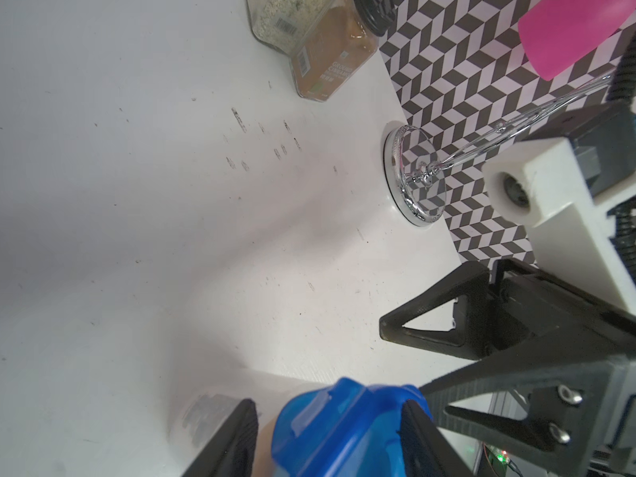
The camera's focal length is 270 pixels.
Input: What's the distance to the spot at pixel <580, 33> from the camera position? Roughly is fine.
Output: around 34 centimeters
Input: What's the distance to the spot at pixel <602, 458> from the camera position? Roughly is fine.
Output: around 12 centimeters
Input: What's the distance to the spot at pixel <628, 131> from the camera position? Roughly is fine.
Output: around 11 centimeters
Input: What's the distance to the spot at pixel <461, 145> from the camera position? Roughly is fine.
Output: around 51 centimeters
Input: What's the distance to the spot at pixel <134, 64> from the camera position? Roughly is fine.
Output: around 20 centimeters
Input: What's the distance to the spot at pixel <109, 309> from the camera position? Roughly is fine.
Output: around 16 centimeters
